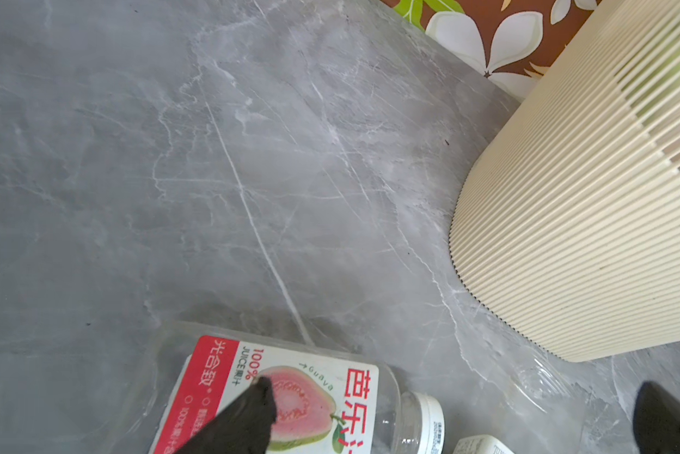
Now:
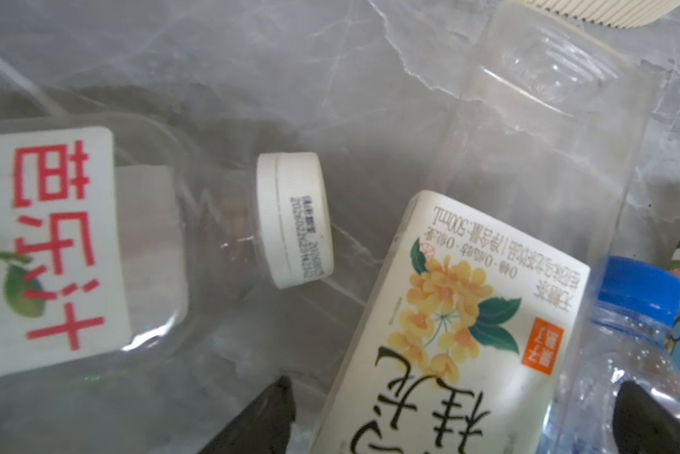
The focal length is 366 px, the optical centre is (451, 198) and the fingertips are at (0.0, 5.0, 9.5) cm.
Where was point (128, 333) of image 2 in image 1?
out of view
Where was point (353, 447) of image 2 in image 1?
out of view
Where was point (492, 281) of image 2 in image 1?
out of view
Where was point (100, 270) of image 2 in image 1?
[365, 437]
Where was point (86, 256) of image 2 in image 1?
[362, 427]
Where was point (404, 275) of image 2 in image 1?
out of view
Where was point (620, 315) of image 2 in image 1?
out of view
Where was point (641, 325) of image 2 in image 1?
out of view
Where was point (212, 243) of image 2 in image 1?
[399, 437]
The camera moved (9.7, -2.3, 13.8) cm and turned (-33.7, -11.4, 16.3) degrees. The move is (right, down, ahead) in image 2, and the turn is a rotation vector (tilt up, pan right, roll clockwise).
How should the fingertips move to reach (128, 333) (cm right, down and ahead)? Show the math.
In image 1: out of view, so can't triangulate
Depth by eye ≈ 8.7 cm
Right of the camera ≈ -7.7 cm
Down from the camera ≈ 3.0 cm
Offset = (right, down, depth) - fingertips = (-7.7, 3.0, 8.7) - (0.0, 5.0, 9.5) = (-7.7, -2.0, -0.8) cm
Would closing now pinch that exact spot? no
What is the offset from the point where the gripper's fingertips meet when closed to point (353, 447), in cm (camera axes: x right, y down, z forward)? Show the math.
In image 1: out of view, so can't triangulate
Depth by eye ≈ 9.3 cm
Right of the camera ≈ -2.5 cm
Down from the camera ≈ 5.9 cm
Offset = (right, down, depth) - fingertips = (-2.5, 5.9, 9.3) - (0.0, 5.0, 9.5) = (-2.5, 0.9, -0.2) cm
Would closing now pinch that exact spot? maybe
